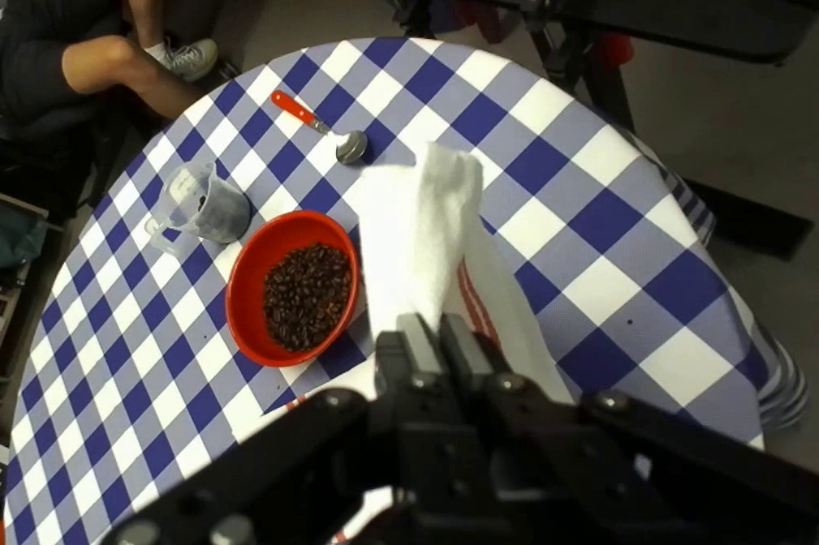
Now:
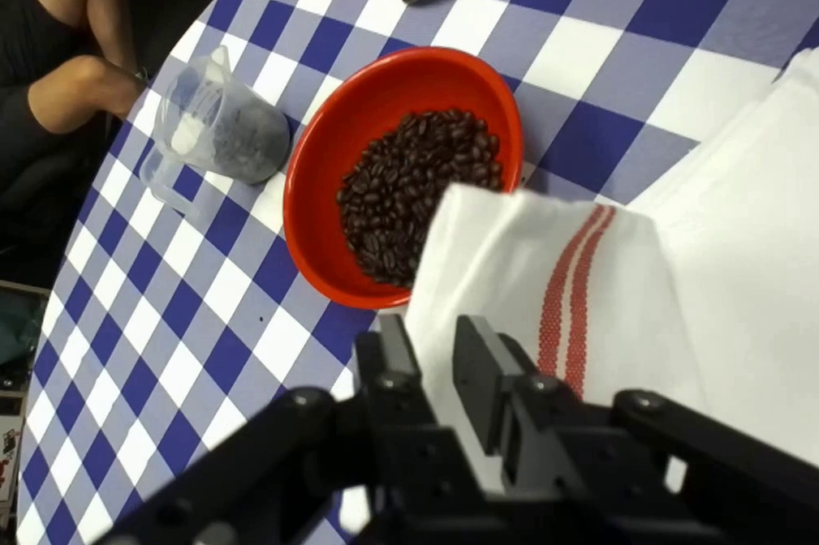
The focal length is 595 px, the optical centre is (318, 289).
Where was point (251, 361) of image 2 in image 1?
[193, 362]
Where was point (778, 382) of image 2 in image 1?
hidden
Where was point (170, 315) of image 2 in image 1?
[147, 313]
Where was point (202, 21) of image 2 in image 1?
[211, 98]
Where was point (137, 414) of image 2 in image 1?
[113, 374]
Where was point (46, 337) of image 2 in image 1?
[55, 297]
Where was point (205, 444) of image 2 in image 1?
[155, 410]
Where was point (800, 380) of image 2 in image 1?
hidden
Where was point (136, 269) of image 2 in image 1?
[130, 271]
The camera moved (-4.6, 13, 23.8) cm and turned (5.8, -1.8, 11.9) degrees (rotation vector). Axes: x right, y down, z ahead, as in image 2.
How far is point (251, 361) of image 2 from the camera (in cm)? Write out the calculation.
Same point in image 1: (193, 362)
Lens distortion: small
Corrected for the turn = (193, 362) rotated by (-5.8, 1.8, -11.9) degrees = (234, 446)
Parallax in y = 446 - 361 = 85 px
Pixels from centre = 446 - 289 = 157 px
Depth = (focal length × move down - pixels from centre × move ahead) / parallax = (595 × 13 - 157 × 23.8) / 85 = (7735 - 3736.6) / 85 = 3998.4 / 85 = 47.0 cm
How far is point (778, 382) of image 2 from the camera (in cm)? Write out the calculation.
Same point in image 1: hidden, so can't triangulate
Depth ≈ 25.9 cm
